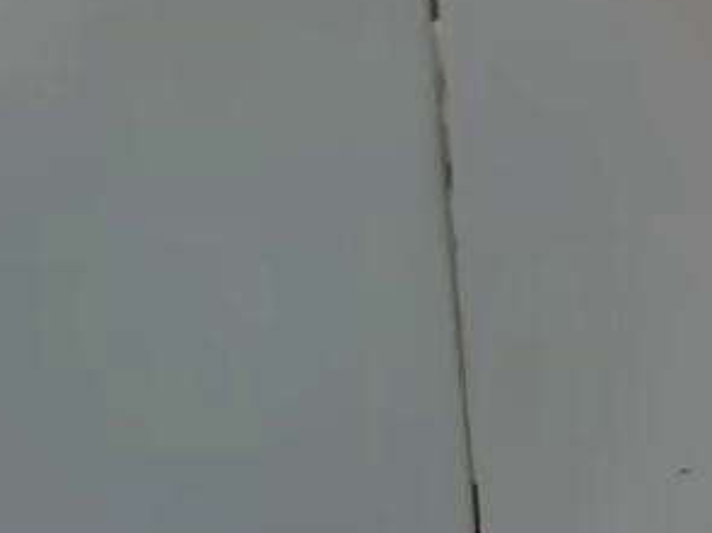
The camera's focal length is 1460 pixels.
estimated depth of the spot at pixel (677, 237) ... 546 mm
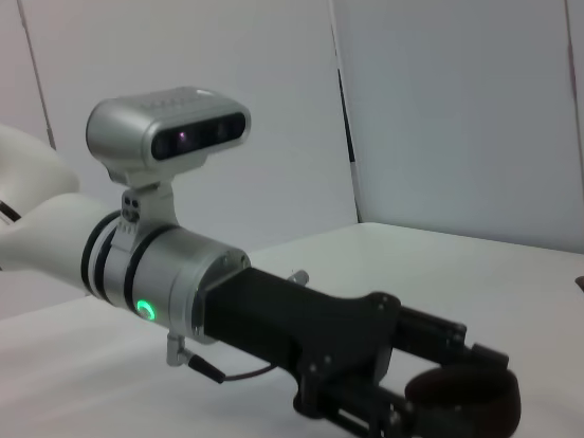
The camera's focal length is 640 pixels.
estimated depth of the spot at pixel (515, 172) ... 714 mm
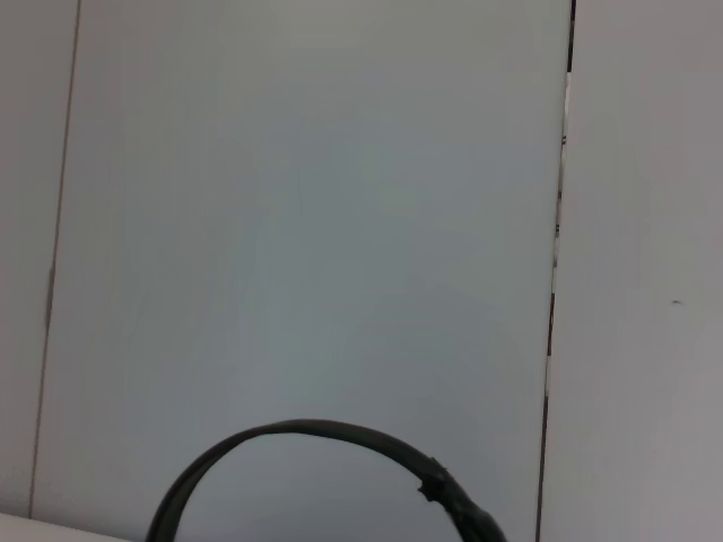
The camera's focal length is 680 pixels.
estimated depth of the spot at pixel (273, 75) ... 528 mm
